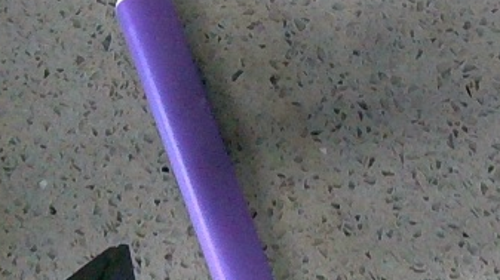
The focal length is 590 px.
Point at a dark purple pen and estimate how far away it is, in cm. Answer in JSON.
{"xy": [202, 168], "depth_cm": 15.4}
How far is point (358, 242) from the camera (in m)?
0.158
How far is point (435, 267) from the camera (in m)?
0.155
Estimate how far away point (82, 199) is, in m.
0.168
